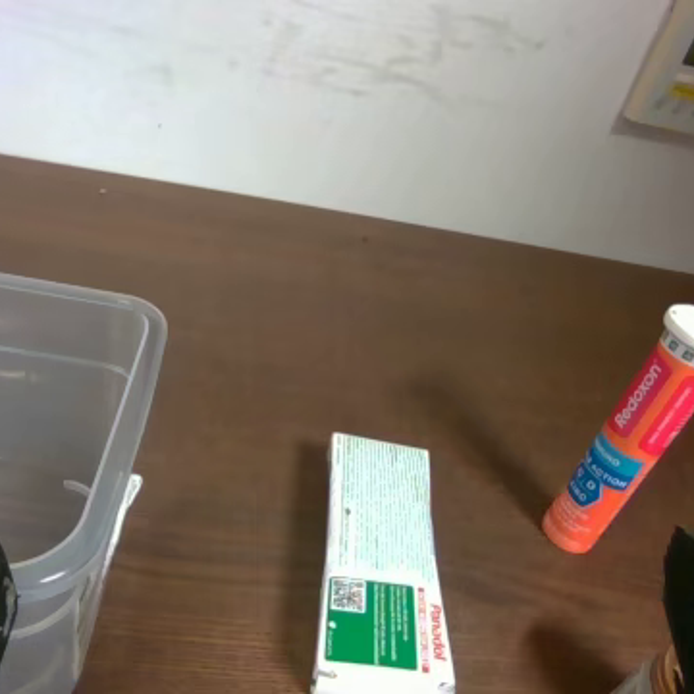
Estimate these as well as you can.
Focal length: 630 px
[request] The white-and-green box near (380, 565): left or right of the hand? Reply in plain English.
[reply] The answer is right.
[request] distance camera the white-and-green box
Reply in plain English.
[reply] Somewhere near 25.5 cm.
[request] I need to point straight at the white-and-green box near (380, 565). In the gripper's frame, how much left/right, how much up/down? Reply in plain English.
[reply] Move 2.7 cm to the right and 11.6 cm down.
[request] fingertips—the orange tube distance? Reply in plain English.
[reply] Distance is 23.2 cm.
